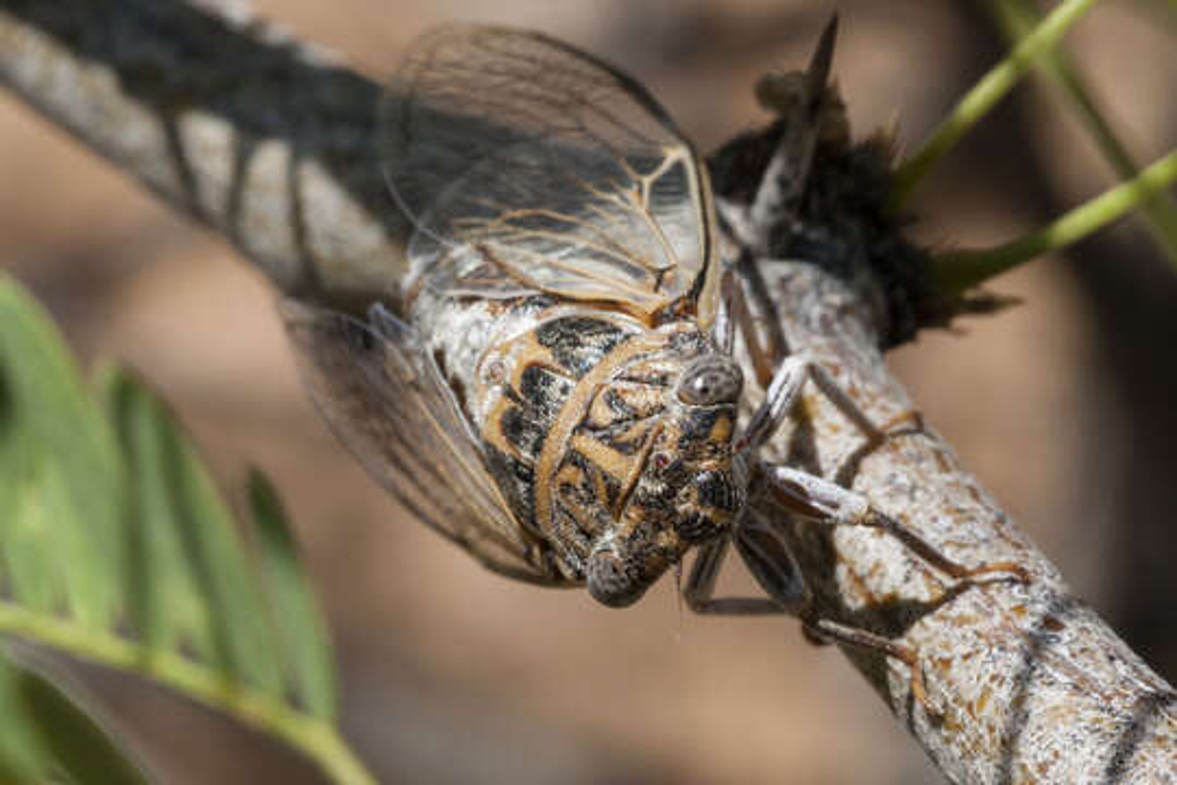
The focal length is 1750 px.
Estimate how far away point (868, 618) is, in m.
0.047
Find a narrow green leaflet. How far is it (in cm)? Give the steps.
Pixel: (188, 546)
Edges: (114, 371), (240, 681)
Size in pixels = √((240 − 114)² + (681 − 371)²) = 335 px
Actual size ≈ 1.1 cm
Distance from the camera = focal length × actual size ÷ size in pixels = 1750 × 1.1 ÷ 335 = 5.7 cm
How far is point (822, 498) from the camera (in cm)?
4.8
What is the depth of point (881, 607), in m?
0.047
